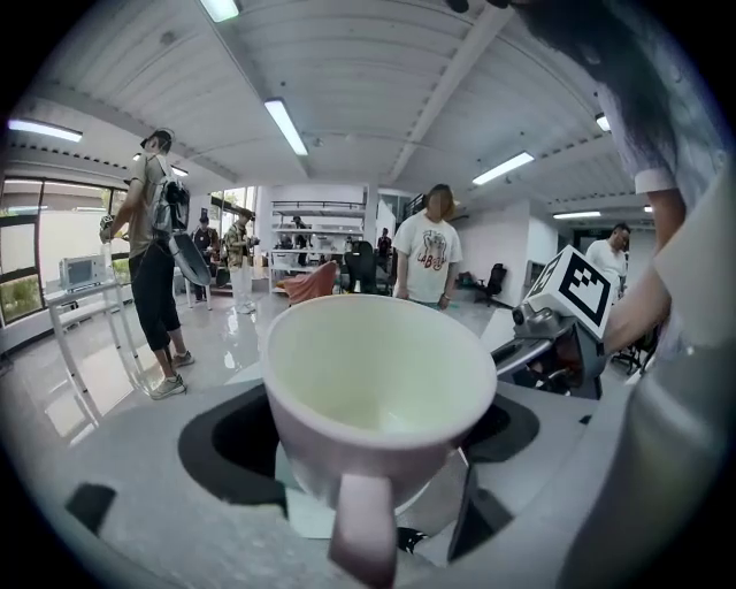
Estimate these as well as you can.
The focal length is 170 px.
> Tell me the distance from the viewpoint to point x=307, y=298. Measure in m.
~2.24 m
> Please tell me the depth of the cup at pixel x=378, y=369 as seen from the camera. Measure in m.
~0.10 m
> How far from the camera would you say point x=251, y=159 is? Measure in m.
~2.50 m
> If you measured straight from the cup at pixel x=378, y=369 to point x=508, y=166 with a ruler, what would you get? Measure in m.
~3.13 m
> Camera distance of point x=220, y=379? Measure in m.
~1.11 m
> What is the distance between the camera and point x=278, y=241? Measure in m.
~3.41 m
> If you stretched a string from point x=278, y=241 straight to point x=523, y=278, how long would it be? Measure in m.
~5.69 m
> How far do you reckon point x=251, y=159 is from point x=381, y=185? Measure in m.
~2.78 m
